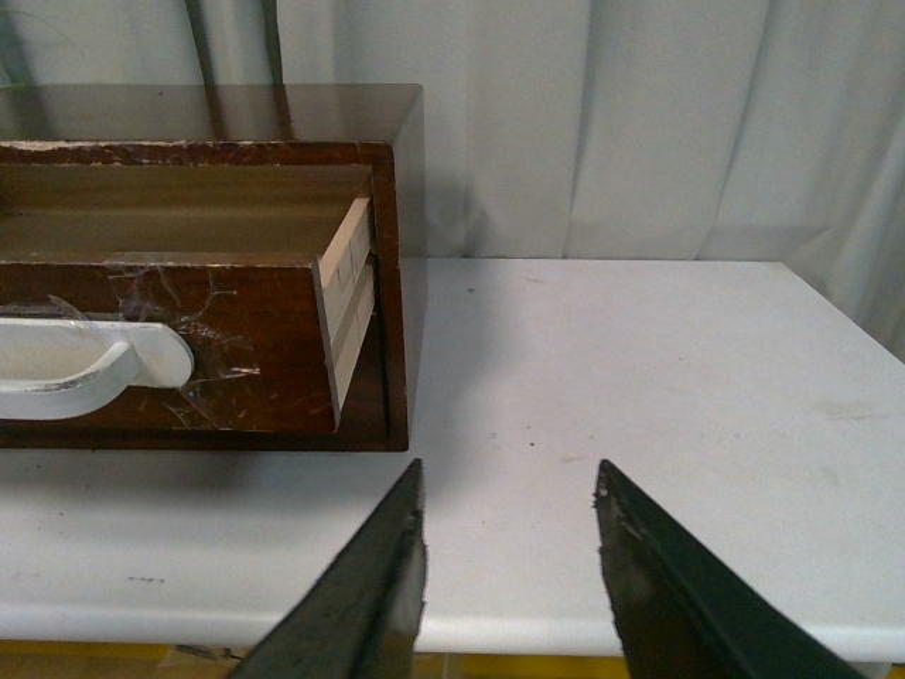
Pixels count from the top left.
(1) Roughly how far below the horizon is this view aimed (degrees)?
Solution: 32
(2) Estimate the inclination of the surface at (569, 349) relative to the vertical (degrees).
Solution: 90
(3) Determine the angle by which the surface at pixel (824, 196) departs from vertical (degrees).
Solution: 7
